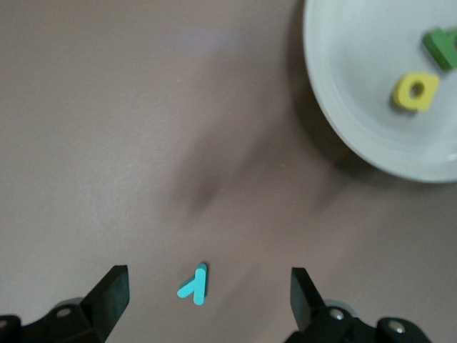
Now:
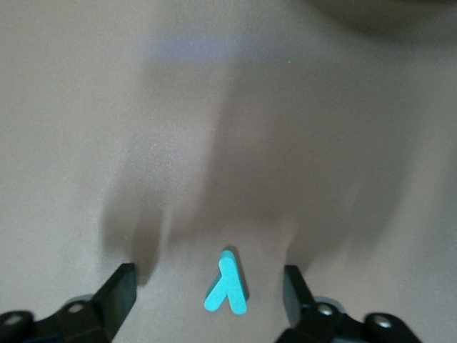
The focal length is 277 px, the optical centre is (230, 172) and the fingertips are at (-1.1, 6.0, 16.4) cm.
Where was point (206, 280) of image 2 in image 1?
[183, 277]
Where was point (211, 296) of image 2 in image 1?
[183, 289]
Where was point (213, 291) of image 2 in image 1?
[186, 286]
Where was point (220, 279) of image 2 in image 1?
[193, 280]
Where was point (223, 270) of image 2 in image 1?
[196, 275]
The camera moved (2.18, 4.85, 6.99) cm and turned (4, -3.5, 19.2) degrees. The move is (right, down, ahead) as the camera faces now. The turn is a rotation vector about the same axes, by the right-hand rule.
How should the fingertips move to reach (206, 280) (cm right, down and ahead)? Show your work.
In image 1: (183, 277)
Lens distortion: small
With the camera's turn undone = (183, 277) rotated by (-4, 3.5, -19.2) degrees = (240, 306)
Parallax in x = 240 − 206 = 34 px
Pixels from centre = 240 − 230 = 10 px
Depth = (focal length × move right − pixels from centre × move ahead) ÷ parallax = (277 × 2.18 − 10 × 6.99) ÷ 34 = (603.86 − 69.9) ÷ 34 = 533.96 ÷ 34 = 15.7 cm
Right of the camera = (x − centre x) × depth ÷ focal length = (206 − 230) × 15.7 ÷ 277 = -1.4 cm
Down from the camera = (y − centre y) × depth ÷ focal length = (280 − 172) × 15.7 ÷ 277 = 6.1 cm
Offset = (right, down, depth) − fingertips = (-1.4, 6.1, 15.7) − (-1.1, 6.0, 16.4) = (-0.3, 0.1, -0.7) cm
Between the fingers? yes
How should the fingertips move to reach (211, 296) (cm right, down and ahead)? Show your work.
In image 1: (183, 289)
Lens distortion: small
With the camera's turn undone = (183, 289) rotated by (-4, 3.5, -19.2) degrees = (244, 318)
Parallax in x = 244 − 211 = 33 px
Pixels from centre = 244 − 230 = 14 px
Depth = (focal length × move right − pixels from centre × move ahead) ÷ parallax = (277 × 2.18 − 14 × 6.99) ÷ 33 = (603.86 − 97.86) ÷ 33 = 506 ÷ 33 = 15.3 cm
Right of the camera = (x − centre x) × depth ÷ focal length = (211 − 230) × 15.3 ÷ 277 = -1.0 cm
Down from the camera = (y − centre y) × depth ÷ focal length = (296 − 172) × 15.3 ÷ 277 = 6.8 cm
Offset = (right, down, depth) − fingertips = (-1.0, 6.8, 15.3) − (-1.1, 6.0, 16.4) = (0.1, 0.8, -1.1) cm
Between the fingers? yes
